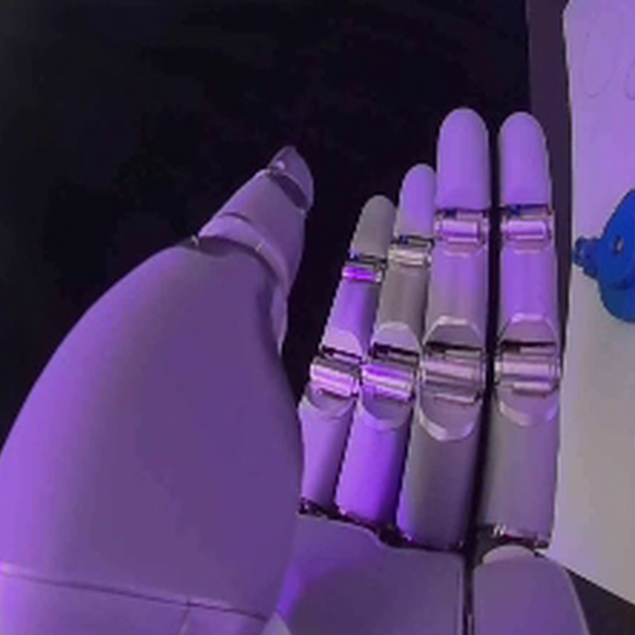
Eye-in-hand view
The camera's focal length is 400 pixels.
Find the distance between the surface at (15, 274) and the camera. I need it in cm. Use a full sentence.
In camera coordinates, the surface at (15, 274) has a depth of 57.2cm.

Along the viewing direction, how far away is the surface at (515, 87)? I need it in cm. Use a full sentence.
The distance from the camera to the surface at (515, 87) is 62.6cm.

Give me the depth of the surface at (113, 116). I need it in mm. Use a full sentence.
The camera is separated from the surface at (113, 116) by 605mm.

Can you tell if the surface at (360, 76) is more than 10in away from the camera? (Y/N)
Y

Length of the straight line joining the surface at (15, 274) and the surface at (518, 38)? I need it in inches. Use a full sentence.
Going straight from the surface at (15, 274) to the surface at (518, 38) covers 40.2in.

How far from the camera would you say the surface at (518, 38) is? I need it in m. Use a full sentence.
Measured from the camera, the surface at (518, 38) is 0.642m away.

